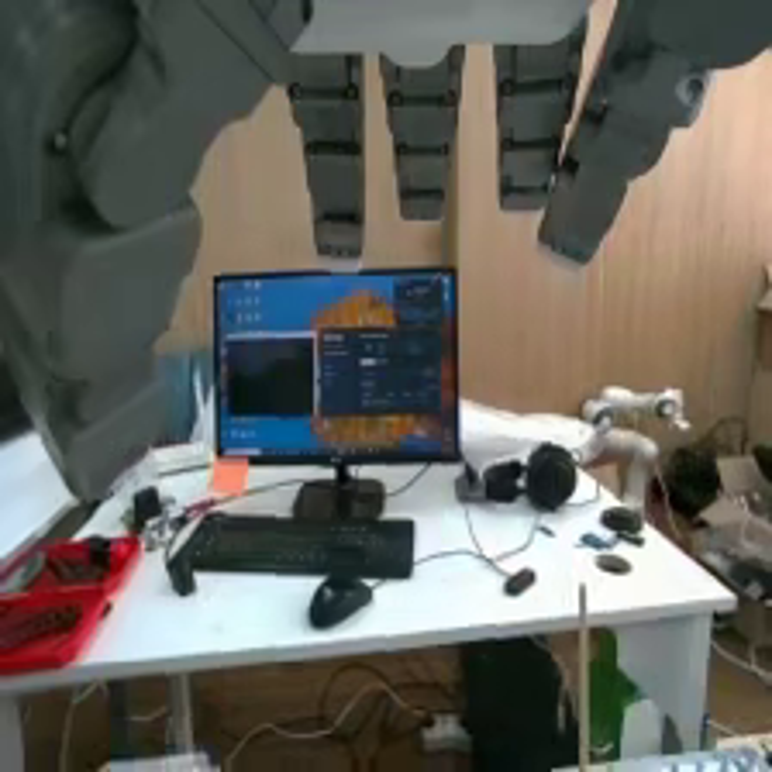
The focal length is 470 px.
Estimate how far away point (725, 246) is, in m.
2.77
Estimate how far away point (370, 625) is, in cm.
71.9
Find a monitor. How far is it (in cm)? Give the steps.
Pixel: (342, 370)
Edge pixels: (219, 389), (457, 383)
Span in pixels = √((457 - 219)² + (389 - 383)²) = 238 px
Physical span ≈ 52.6 cm
Depth = focal length × physical span / span in pixels = 470 × 52.6 / 238 = 103.9 cm
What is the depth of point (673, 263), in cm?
274.3
